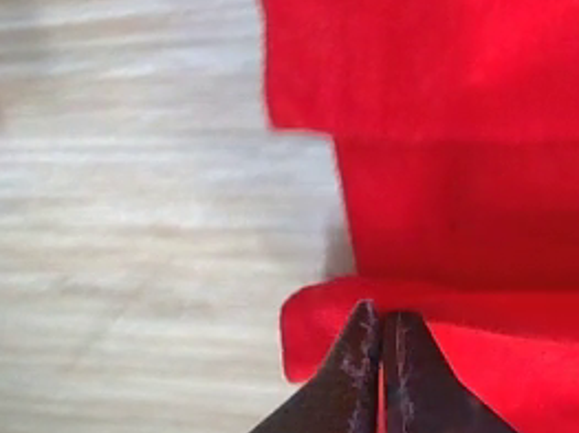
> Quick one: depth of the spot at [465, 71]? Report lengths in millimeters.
The depth is 135 mm.
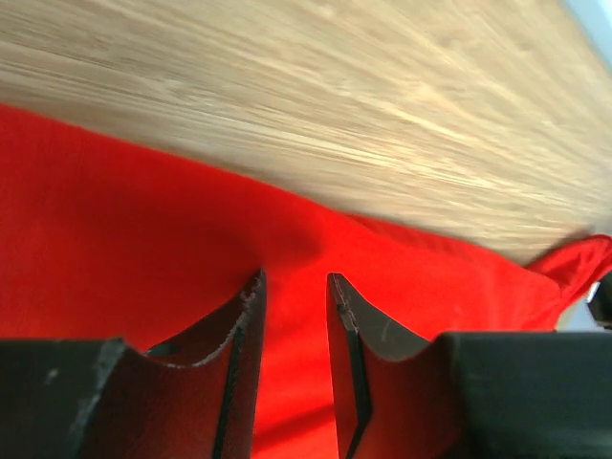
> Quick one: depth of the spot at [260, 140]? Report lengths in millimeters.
The depth is 128 mm.
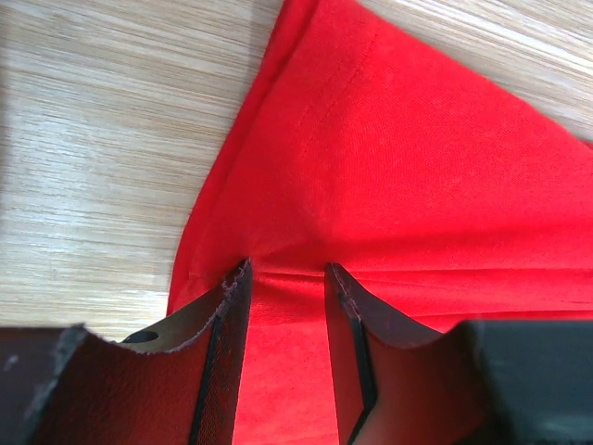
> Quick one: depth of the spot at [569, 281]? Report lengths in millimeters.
The depth is 196 mm.
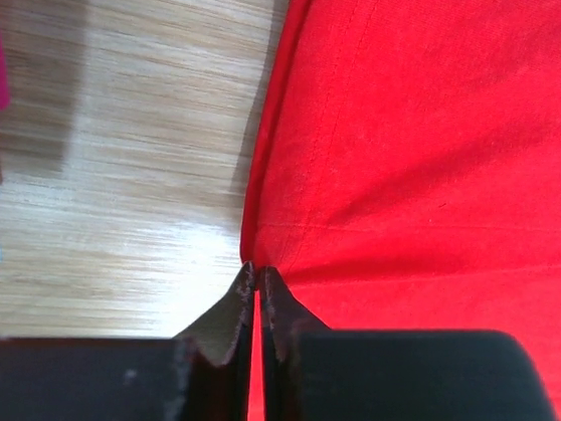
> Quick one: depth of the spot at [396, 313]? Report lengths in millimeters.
The depth is 191 mm.
